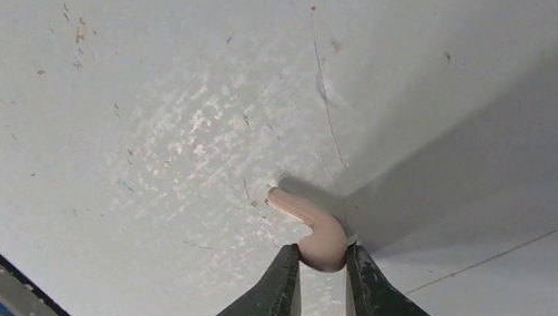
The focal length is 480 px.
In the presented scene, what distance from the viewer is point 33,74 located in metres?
0.179

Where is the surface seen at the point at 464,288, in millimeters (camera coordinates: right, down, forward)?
(56, 39, 136)

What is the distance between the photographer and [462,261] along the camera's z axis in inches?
5.15

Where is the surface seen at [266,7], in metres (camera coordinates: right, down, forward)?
(-0.003, -0.036, 0.120)

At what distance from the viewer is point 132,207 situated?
195 mm

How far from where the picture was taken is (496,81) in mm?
101

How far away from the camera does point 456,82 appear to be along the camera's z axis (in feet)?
0.347

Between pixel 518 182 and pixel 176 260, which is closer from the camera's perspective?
pixel 518 182

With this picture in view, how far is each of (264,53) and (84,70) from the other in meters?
0.070

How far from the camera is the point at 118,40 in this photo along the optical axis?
0.150 metres

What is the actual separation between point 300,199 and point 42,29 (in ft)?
0.323

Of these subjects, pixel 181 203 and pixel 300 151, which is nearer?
pixel 300 151

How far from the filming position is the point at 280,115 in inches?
5.34

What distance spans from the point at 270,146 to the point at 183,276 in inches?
3.59

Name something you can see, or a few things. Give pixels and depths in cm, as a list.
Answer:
- cream-white earbud (326, 246): 14.5 cm
- table (129, 77): 15.6 cm

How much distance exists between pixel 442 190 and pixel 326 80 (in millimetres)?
41

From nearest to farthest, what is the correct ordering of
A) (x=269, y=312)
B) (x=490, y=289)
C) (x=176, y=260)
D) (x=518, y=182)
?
(x=269, y=312) → (x=518, y=182) → (x=490, y=289) → (x=176, y=260)

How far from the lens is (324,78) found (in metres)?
0.122
